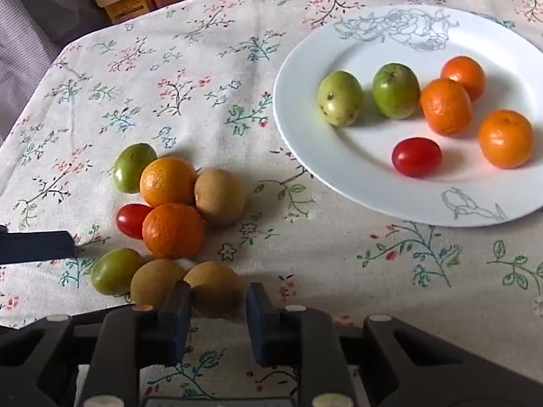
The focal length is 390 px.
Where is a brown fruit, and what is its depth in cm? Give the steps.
Location: (215, 286)
Edge pixels: (207, 262), (224, 315)
Span in the image = √((224 - 207)² + (315 - 262)²) = 56 px
Physical span ≈ 2.1 cm
Depth = focal length · physical span / span in the image = 390 · 2.1 / 56 = 14.6 cm
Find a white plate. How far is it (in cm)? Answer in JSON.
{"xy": [468, 191], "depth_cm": 16.3}
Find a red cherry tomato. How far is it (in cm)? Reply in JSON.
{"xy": [415, 158], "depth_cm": 17.5}
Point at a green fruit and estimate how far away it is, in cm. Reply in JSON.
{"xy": [340, 97], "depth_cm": 20.3}
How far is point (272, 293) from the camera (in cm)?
18.0
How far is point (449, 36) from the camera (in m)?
0.234
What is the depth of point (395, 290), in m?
0.160
